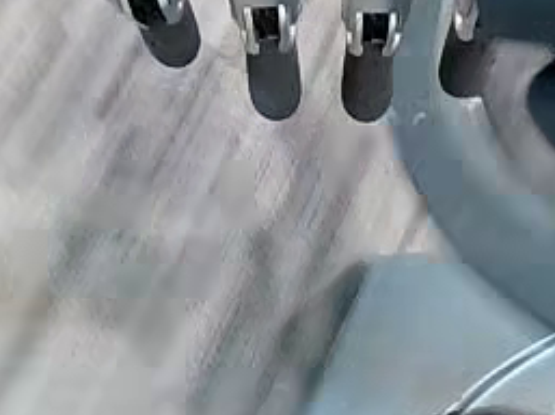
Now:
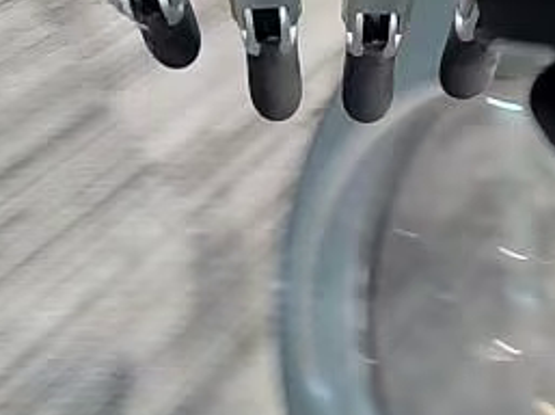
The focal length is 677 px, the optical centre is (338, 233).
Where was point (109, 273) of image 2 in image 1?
[218, 160]
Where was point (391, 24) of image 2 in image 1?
on the gripper
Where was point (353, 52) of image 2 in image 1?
on the gripper
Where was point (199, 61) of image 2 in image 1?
out of view
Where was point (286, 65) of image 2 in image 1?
on the gripper
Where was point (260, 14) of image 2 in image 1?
on the gripper
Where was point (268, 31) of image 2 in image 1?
on the gripper
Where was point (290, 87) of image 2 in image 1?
on the gripper
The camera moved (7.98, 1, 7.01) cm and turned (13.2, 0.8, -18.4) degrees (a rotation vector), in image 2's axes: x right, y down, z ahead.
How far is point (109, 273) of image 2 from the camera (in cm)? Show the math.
Match in image 1: (218, 160)
Lens distortion: small
Without the rotation = (218, 160) rotated by (-13.2, -0.8, 18.4) degrees = (213, 278)
Shift in x = 213 - 109 = 104 px
Pixels from centre = 213 - 338 = -125 px
Depth = (focal length · move right - pixels from centre · move ahead) / shift = (677 · 7.98 - (-125) · 7.01) / 104 = (5402.46 - (-876.25)) / 104 = 6278.71 / 104 = 60.4 cm
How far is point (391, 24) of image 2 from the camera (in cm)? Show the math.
Match in image 1: it moves with the camera, so can't triangulate
Depth by eye ≈ 15.6 cm
